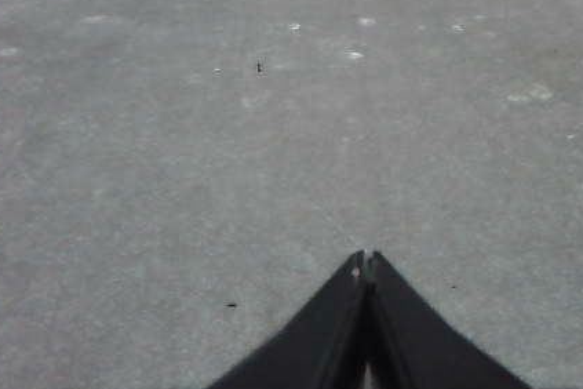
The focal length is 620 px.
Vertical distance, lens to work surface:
213 mm
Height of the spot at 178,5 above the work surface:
0 mm
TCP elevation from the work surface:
118 mm
